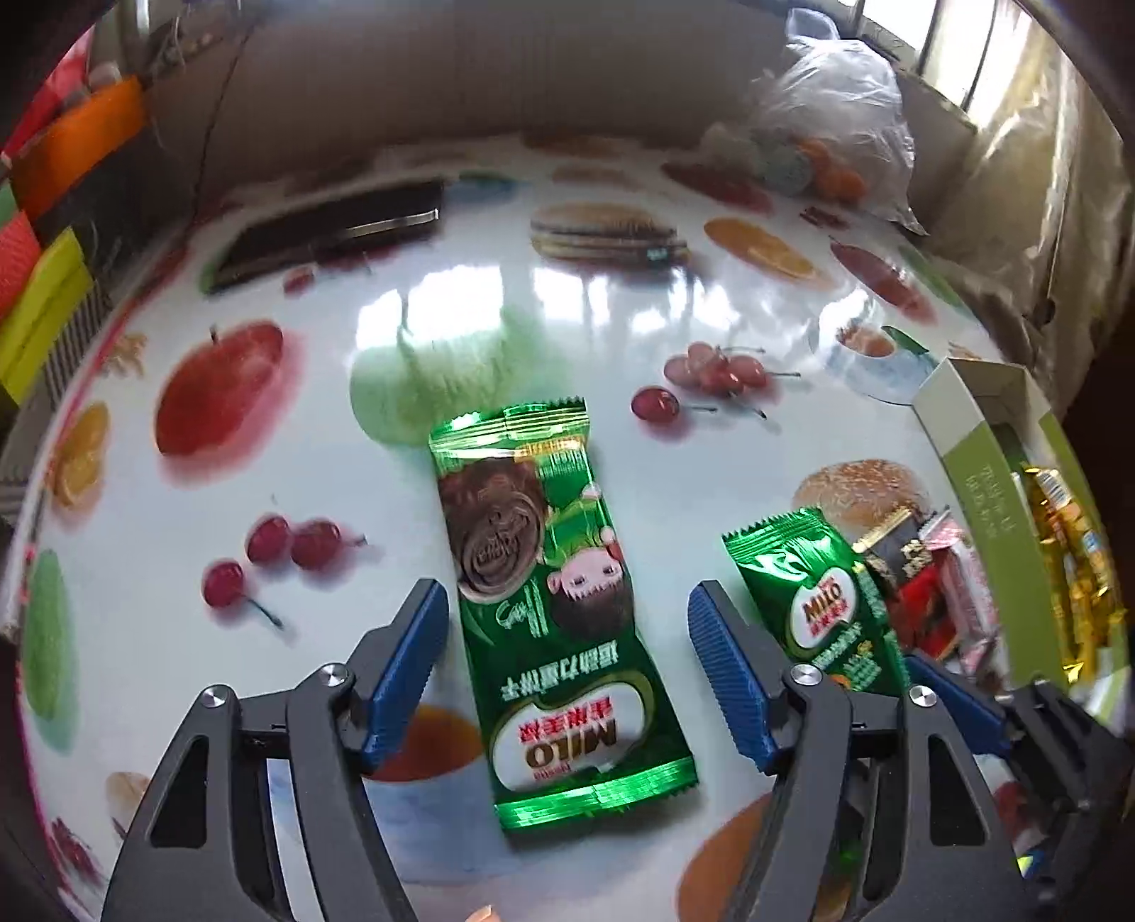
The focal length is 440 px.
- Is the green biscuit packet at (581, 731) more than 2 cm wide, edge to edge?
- yes
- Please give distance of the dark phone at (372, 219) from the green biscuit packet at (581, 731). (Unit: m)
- 0.278 m
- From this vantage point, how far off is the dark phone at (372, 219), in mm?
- 214 mm
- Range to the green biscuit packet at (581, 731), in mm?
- 99 mm
